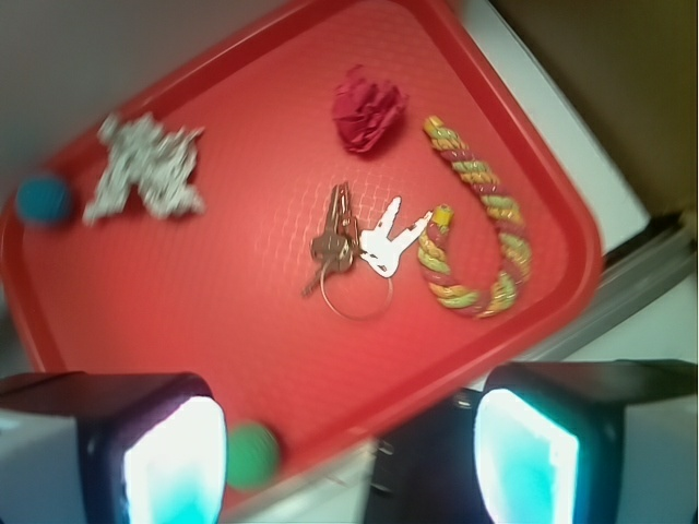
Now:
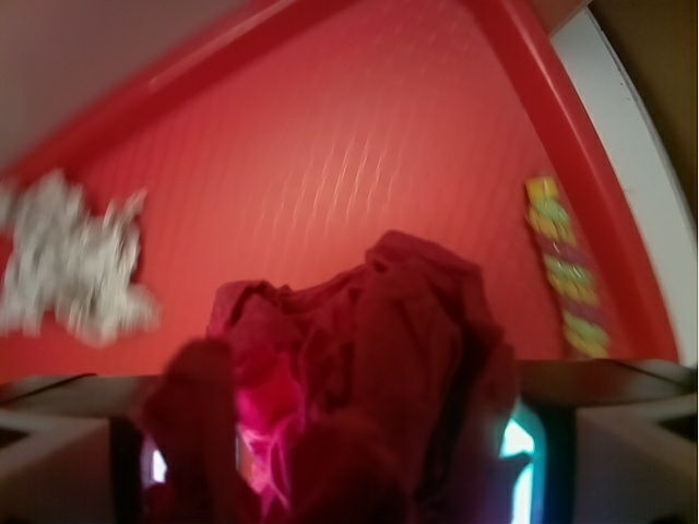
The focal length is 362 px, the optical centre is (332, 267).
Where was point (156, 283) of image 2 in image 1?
[204, 186]
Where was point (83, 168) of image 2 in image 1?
[165, 113]
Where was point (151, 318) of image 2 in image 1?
[198, 207]
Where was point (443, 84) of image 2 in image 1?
[394, 52]
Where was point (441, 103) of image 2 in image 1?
[393, 62]
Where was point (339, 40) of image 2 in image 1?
[329, 31]
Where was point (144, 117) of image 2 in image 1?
[207, 79]
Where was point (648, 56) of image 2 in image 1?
[533, 24]
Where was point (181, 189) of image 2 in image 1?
[227, 121]
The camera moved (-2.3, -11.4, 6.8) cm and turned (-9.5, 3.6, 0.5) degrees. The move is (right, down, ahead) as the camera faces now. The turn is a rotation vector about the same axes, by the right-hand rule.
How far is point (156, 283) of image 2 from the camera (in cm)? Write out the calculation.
In image 1: (204, 186)
Lens distortion: small
Corrected for the turn = (204, 186) rotated by (9.5, -3.6, -0.5) degrees = (169, 118)
Disparity in y = 118 - 283 = -165 px
Pixels from centre = 118 - 267 = -149 px
Depth = (focal length * move down - pixels from centre * move ahead) / disparity = (362 * (-11.4) - (-149) * 6.8) / (-165) = (-4126.8 - (-1013.2)) / (-165) = -3113.6 / (-165) = 18.9 cm
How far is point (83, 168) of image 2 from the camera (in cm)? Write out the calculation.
In image 1: (165, 113)
Lens distortion: too large to triangulate
Estimated depth: about 17.7 cm
